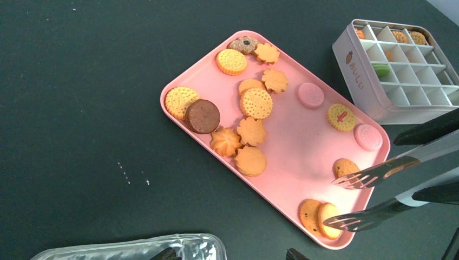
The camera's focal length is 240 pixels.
Input: Suppose the robot spins its wrist half a turn around the camera's viewing axis. Would the pale pink cookie at (367, 135) then appear right or left of the orange cookie at (274, 79)?
Output: left
Input: From the viewpoint of someone looking back toward the camera, is the dark brown cookie at (203, 113) left of the orange cookie at (274, 79)?
Output: no
